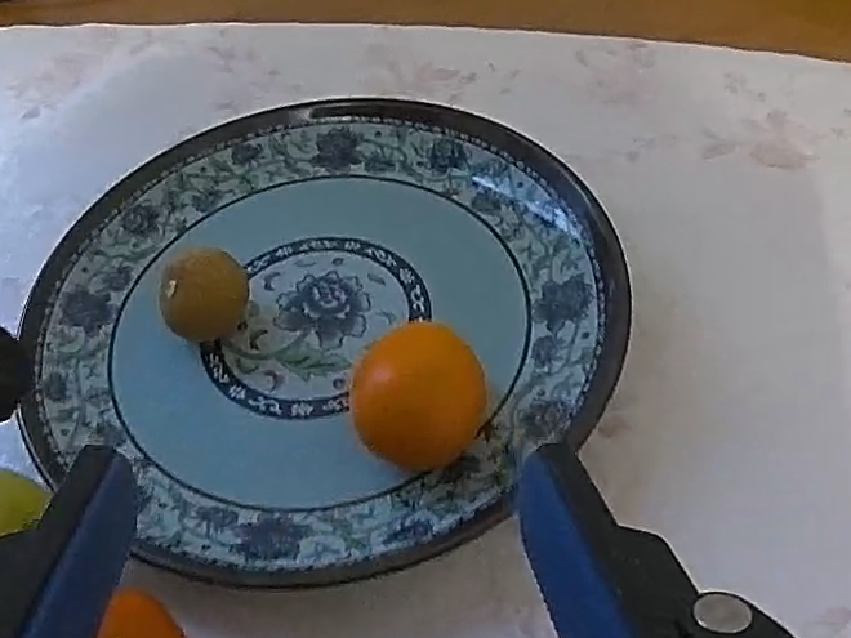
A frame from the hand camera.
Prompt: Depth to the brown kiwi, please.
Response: About 8.6 inches

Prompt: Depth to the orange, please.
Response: About 6.9 inches

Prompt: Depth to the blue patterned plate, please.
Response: About 8.9 inches

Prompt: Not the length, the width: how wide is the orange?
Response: About 1.3 inches

